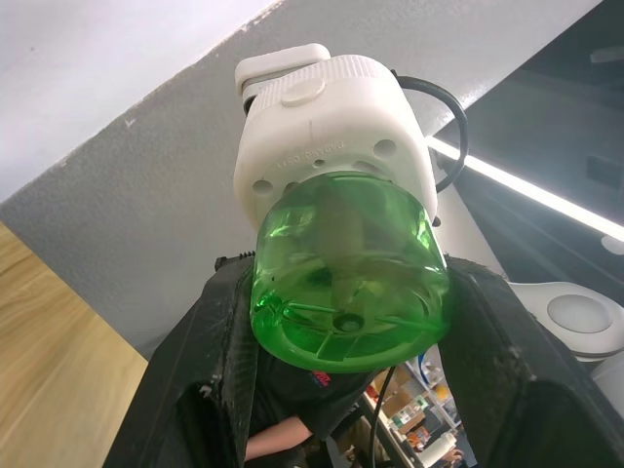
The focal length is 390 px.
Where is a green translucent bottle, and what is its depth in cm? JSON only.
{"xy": [349, 290], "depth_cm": 7.3}
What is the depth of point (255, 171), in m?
0.10
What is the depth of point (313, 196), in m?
0.09
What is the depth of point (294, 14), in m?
0.62
